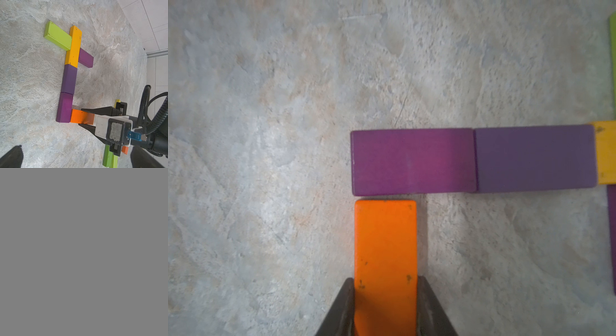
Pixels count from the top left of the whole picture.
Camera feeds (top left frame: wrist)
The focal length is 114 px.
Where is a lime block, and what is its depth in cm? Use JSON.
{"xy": [57, 37], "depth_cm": 23.1}
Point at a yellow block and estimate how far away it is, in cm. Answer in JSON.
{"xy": [74, 45], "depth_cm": 26.4}
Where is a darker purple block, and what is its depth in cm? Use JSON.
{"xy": [69, 79], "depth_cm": 25.2}
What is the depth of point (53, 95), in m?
0.24
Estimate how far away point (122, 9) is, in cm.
54.0
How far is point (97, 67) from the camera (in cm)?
35.5
